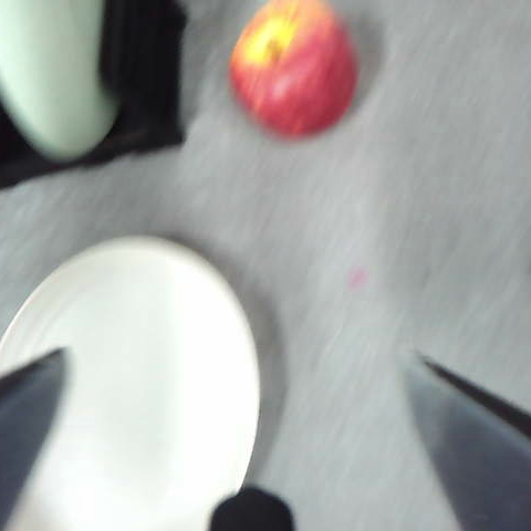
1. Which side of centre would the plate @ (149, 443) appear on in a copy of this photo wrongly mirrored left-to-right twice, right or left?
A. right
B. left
B.
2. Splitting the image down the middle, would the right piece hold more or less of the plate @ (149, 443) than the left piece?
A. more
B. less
B.
